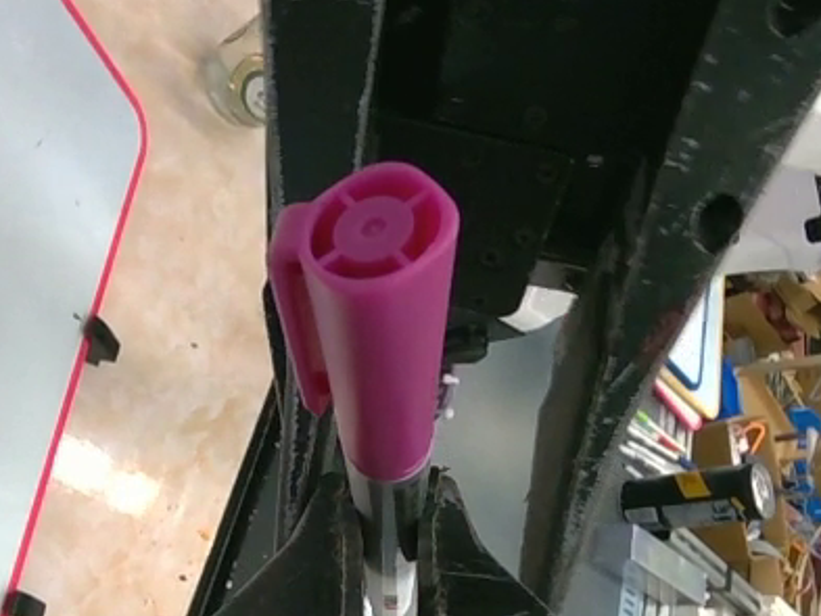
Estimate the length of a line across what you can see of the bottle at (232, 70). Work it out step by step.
True size: about 5.9 cm
Endpoints: (230, 36), (236, 123)
Size in the image = sqrt((236 - 230)^2 + (123 - 36)^2) = 87 px
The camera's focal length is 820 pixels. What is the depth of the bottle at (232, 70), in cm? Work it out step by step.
Distance = focal length * true size / size in the image = 820 * 5.9 / 87 = 55.6 cm
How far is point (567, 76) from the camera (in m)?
0.14
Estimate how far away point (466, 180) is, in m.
0.16
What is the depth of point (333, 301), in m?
0.07
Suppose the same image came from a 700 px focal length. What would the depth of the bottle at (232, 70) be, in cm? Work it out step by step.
Distance = focal length * true size / size in the image = 700 * 5.9 / 87 = 47.5 cm
